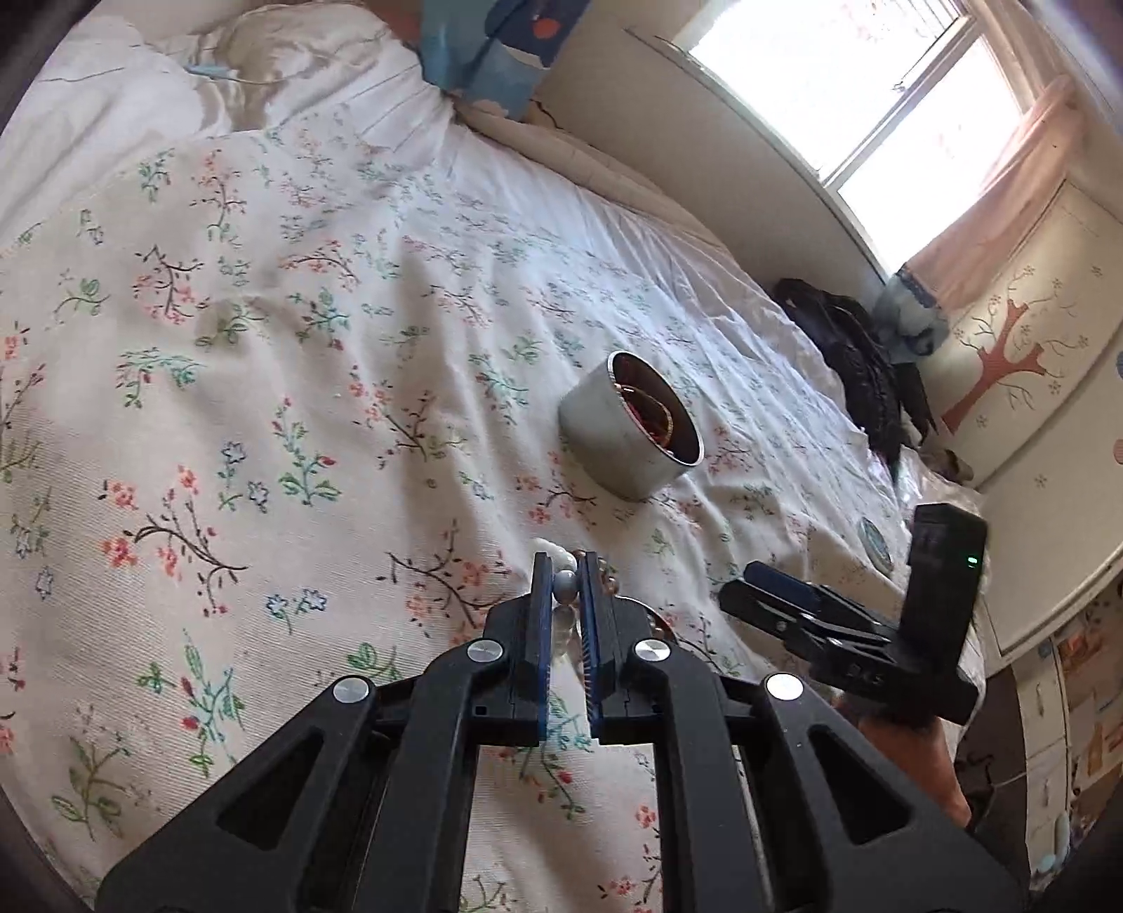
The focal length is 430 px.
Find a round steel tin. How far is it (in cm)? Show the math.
Position in the image: (629, 439)
Opposite edges: (589, 373), (666, 484)
Size in pixels = sqrt((666 - 589)^2 + (484 - 373)^2) = 135 px
Actual size ≈ 8.9 cm
Depth = focal length * actual size / size in pixels = 430 * 8.9 / 135 = 28.3 cm
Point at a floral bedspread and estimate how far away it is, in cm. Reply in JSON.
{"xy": [246, 351], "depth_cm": 15.3}
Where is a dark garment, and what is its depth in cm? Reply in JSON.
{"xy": [863, 364], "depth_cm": 92.2}
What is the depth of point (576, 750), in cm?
13.0
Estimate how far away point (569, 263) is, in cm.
48.7
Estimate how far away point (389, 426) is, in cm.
21.3
